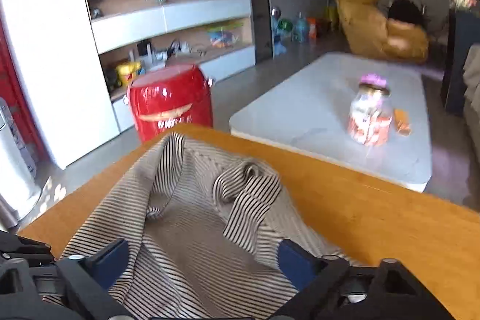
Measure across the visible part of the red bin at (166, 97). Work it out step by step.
Actual size ~ 25.4 cm
Edge pixels: (131, 109), (210, 92)
Apparent size = sqrt((210 - 131)**2 + (109 - 92)**2) = 81 px
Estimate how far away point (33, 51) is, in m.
1.204
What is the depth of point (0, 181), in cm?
110.7
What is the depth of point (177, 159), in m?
0.343
